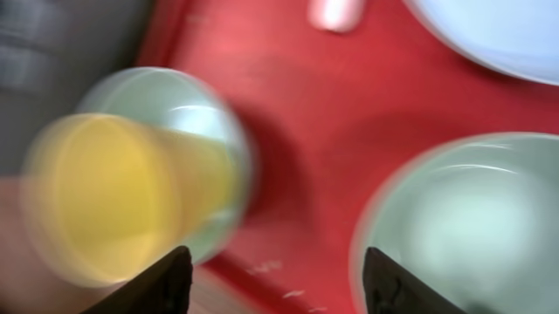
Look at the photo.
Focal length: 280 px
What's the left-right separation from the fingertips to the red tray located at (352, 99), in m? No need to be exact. Right by 0.05 metres
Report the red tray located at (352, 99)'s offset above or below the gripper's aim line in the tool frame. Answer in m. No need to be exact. Up by 0.03 metres
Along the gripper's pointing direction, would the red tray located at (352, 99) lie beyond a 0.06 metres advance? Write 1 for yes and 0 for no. 1
